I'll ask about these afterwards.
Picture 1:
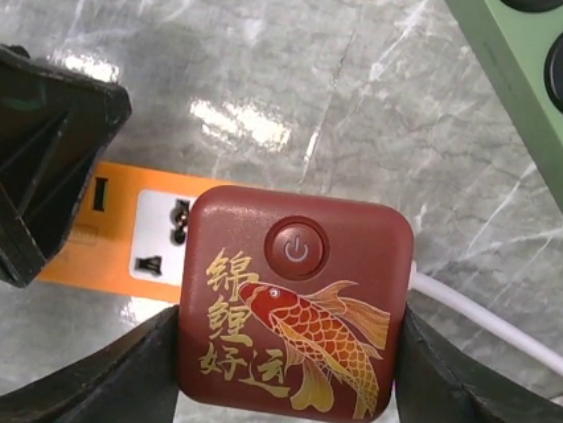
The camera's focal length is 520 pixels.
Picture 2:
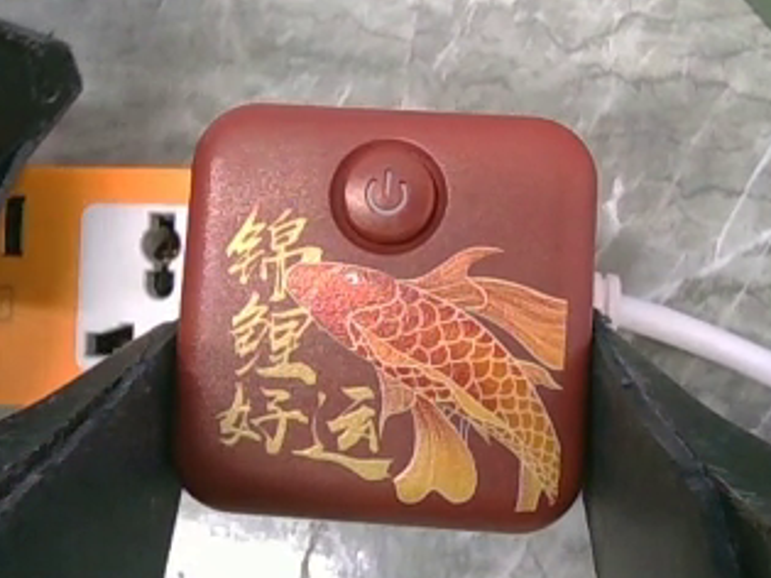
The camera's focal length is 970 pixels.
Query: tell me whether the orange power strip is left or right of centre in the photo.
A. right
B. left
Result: B.
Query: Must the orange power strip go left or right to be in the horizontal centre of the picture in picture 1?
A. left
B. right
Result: B.
